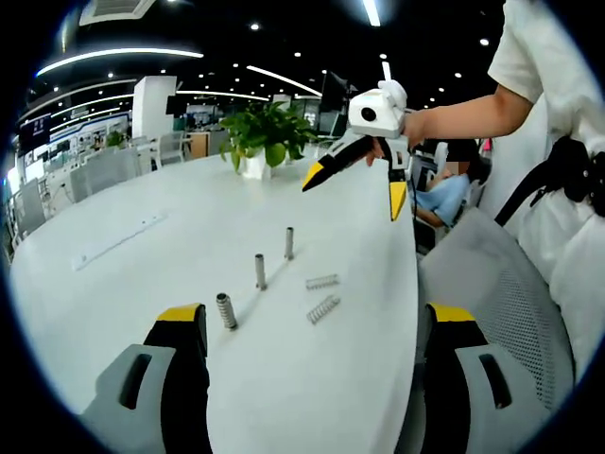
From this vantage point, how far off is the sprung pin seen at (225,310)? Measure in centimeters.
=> roughly 18.5 centimeters
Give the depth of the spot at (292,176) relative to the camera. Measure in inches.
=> roughly 31.8 inches
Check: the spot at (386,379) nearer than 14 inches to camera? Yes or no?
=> yes
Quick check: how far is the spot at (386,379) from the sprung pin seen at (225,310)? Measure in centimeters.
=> roughly 19.3 centimeters
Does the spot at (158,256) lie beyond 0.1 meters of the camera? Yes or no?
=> yes
